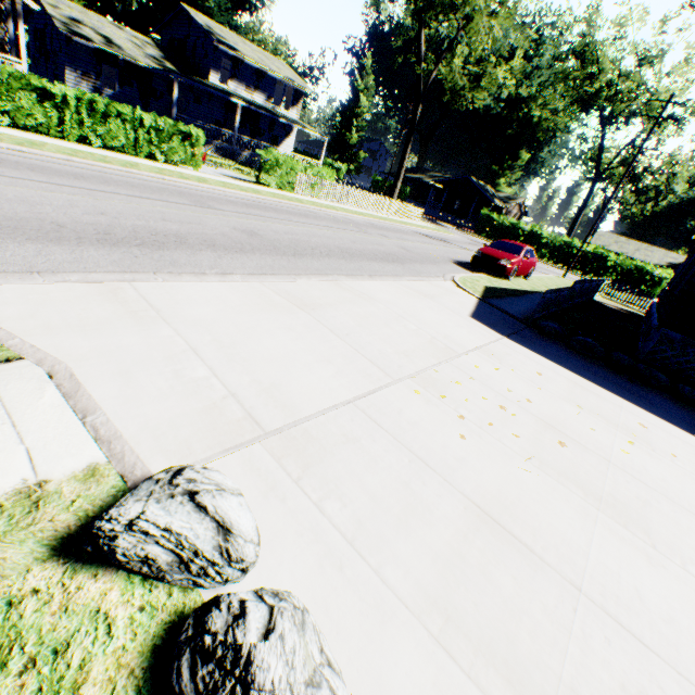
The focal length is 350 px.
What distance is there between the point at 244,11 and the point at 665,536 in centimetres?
6189

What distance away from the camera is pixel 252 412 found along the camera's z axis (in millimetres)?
3312

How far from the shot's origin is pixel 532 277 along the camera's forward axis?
66.6 feet

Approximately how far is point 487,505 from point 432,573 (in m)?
1.02

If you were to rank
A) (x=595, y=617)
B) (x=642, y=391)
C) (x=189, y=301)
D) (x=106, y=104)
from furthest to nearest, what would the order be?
(x=106, y=104), (x=642, y=391), (x=189, y=301), (x=595, y=617)

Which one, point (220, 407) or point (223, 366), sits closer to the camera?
point (220, 407)

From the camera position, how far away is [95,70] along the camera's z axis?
24.8 meters

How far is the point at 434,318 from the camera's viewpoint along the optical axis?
299 inches

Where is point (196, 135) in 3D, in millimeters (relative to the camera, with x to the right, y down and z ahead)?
(-6781, -9503, 15555)

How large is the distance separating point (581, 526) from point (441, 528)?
1.59 metres

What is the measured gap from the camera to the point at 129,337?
3.68m

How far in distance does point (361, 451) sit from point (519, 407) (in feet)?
9.95

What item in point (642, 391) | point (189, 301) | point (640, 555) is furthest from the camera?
point (642, 391)

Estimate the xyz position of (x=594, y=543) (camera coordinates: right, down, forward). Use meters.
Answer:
(2.26, 1.79, 3.18)

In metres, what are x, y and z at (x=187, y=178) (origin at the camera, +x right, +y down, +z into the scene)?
(-6.30, -6.64, 13.66)

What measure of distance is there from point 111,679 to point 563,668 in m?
2.52

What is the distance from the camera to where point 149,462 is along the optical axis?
253 centimetres

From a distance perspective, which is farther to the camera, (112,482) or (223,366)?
(223,366)

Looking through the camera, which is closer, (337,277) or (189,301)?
(189,301)

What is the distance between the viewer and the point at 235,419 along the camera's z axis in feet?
10.4

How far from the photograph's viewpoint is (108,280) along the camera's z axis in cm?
465

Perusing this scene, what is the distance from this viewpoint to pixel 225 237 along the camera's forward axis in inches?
327

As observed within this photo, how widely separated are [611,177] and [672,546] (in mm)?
76844
